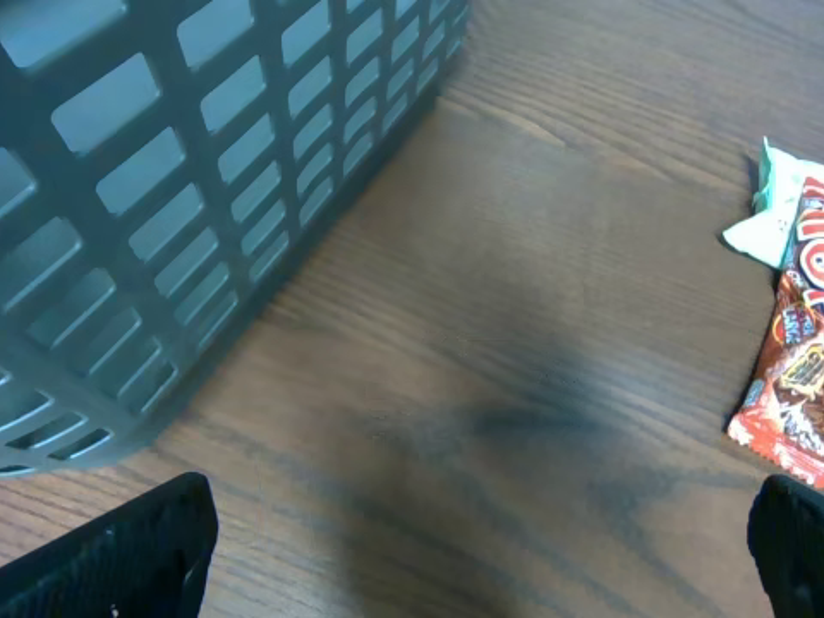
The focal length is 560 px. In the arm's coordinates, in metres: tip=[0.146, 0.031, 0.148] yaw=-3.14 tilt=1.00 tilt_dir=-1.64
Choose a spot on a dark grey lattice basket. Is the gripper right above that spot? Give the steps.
Dark grey lattice basket: pixel (162, 131)
Going straight down, the gripper lands at: (426, 586)
Offset right in the picture: about -0.083 m
Offset up in the picture: about 0.095 m
Picture right, in the arm's axes = (cos(yaw), sin(yaw)) = (cos(-3.14), sin(-3.14)) = (-1.000, -0.002)
Picture up, in the arm's axes = (-sin(yaw), cos(yaw)) = (0.002, -1.000)
Move = offset right * picture right + offset up * picture up = -0.083 * (-1.000, -0.002) + 0.095 * (0.002, -1.000) = (0.083, -0.095) m
New position = tip + move = (0.146, 0.031) + (0.083, -0.095) = (0.229, -0.064) m
Length of the move = sqrt(0.083^2 + (-0.095)^2) = 0.126 m
Lined up (within 0.02 m)? 0.126 >= 0.02, so no
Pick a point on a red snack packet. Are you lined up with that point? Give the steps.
Red snack packet: pixel (780, 426)
Going straight down, the gripper lands at: (426, 586)
Offset right in the picture: about 0.169 m
Offset up in the picture: about 0.073 m
Picture right, in the arm's axes = (cos(yaw), sin(yaw)) = (cos(-3.14), sin(-3.14)) = (-1.000, -0.002)
Picture up, in the arm's axes = (-sin(yaw), cos(yaw)) = (0.002, -1.000)
Move = offset right * picture right + offset up * picture up = 0.169 * (-1.000, -0.002) + 0.073 * (0.002, -1.000) = (-0.169, -0.073) m
New position = tip + move = (0.146, 0.031) + (-0.169, -0.073) = (-0.023, -0.042) m
Length of the move = sqrt((-0.169)^2 + (-0.073)^2) = 0.184 m
Lined up (within 0.02 m)? 0.184 >= 0.02, so no
